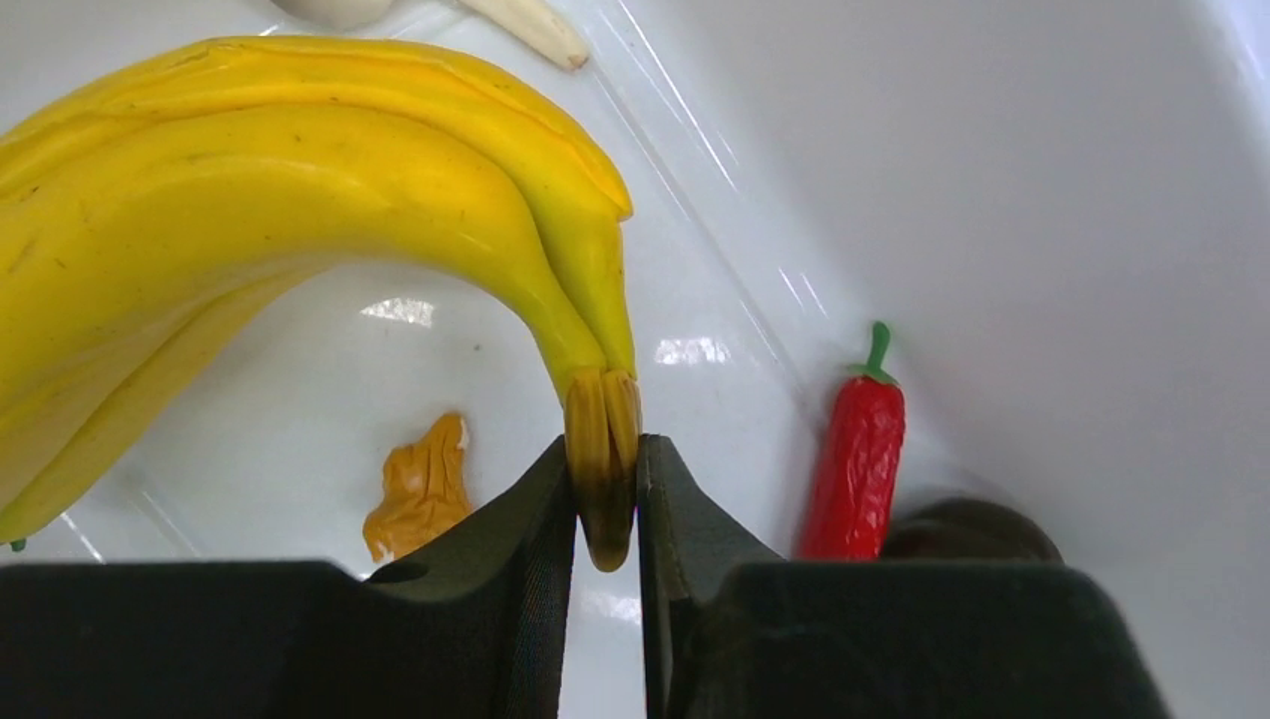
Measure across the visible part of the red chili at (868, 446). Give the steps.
True size ≈ 2.5 cm
Endpoints: (826, 436), (899, 454)
Apparent size = sqrt((899 - 826)^2 + (454 - 436)^2) = 75 px
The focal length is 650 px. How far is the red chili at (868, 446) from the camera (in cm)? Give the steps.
Distance = focal length * true size / apparent size = 650 * 2.5 / 75 = 21.7 cm
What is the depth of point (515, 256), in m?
0.118
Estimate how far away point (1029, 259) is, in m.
0.163
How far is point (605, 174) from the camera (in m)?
0.129
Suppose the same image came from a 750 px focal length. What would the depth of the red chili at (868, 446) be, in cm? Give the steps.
Distance = focal length * true size / apparent size = 750 * 2.5 / 75 = 25.0 cm
